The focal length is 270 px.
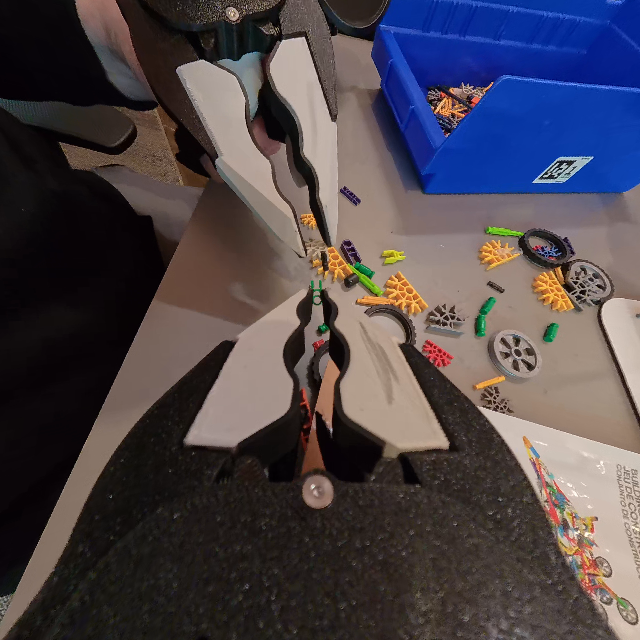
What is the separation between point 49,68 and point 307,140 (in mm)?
227

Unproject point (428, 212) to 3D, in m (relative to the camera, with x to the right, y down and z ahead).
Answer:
(0.107, -0.105, 0.264)

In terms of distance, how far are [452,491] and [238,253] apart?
205 mm

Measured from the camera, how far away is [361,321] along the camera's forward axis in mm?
107

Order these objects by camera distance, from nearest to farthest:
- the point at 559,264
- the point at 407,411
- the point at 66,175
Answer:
the point at 407,411
the point at 66,175
the point at 559,264

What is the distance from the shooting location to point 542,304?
235 mm

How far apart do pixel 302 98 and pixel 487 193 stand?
9.43 inches

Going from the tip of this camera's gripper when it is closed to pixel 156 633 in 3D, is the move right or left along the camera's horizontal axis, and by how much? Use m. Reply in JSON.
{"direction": "left", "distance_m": 0.023}

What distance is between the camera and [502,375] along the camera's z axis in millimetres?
203

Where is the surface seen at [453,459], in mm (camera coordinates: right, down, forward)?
(30, 32, 61)

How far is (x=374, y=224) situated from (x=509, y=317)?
0.461 ft

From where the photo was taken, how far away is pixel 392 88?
27.9 centimetres

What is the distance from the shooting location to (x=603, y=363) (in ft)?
0.72

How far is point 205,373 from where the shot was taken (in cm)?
8.2

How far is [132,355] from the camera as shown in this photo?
172 mm

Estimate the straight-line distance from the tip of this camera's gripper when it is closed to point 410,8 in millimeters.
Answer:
354

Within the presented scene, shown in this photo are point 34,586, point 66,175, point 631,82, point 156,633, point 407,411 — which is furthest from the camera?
point 631,82

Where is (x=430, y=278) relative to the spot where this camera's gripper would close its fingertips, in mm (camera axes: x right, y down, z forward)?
(95, -21, 79)

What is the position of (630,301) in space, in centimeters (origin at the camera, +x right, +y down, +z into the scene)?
(28.4, -1.7, 24.6)

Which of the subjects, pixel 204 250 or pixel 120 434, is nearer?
pixel 120 434

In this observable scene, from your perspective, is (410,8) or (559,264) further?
(410,8)

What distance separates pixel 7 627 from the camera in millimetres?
119

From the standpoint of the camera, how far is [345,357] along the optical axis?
94mm

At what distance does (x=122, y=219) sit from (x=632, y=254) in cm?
49.1

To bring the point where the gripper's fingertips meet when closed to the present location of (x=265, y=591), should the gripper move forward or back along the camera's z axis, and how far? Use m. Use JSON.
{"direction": "back", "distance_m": 0.113}

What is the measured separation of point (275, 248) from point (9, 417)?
181 mm

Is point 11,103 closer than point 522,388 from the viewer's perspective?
No
